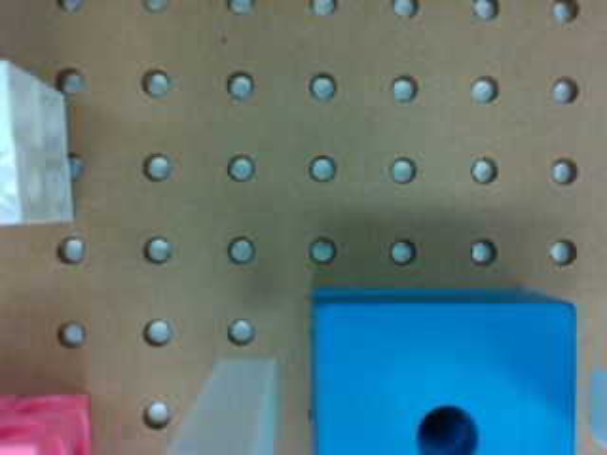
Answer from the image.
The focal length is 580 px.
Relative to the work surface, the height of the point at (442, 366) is 30 mm.
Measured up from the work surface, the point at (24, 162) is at 31 mm.
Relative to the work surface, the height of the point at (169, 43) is 0 mm.
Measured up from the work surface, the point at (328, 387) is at 30 mm.
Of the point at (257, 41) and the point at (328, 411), the point at (328, 411) is higher.
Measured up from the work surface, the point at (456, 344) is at 30 mm.
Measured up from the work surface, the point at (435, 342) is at 30 mm.
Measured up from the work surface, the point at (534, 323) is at 30 mm.
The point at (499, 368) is 29 mm above the work surface.
